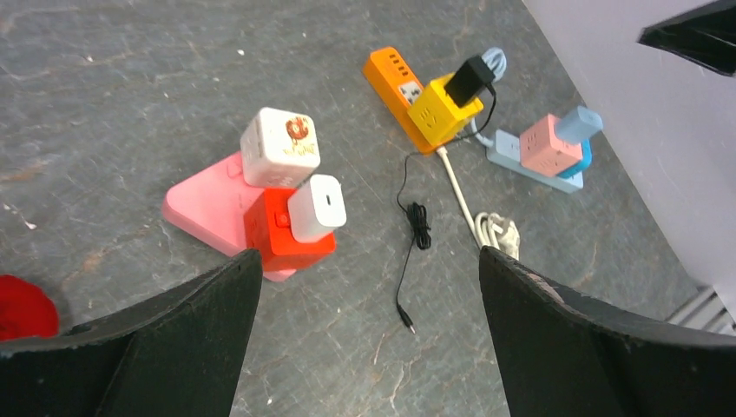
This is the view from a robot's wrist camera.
Q: hey, quick one: if someone slid the orange power strip over to the white charger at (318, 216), would it be getting closer to the camera or farther from it?
A: closer
Q: Relative to where the yellow cube at (437, 116) is in the frame, is the white charger up or down?
A: down
Q: Is the white charger down or up from the orange power strip as it appears in the image?
A: down
Q: left or right: which way does the yellow cube at (437, 116) go to reach the white charger?
A: left
Q: Depth from the camera, the yellow cube at (437, 116) as reference: is the white charger closer or farther?
A: closer
Q: Is the width of the white charger greater than 0.82 inches?
A: yes
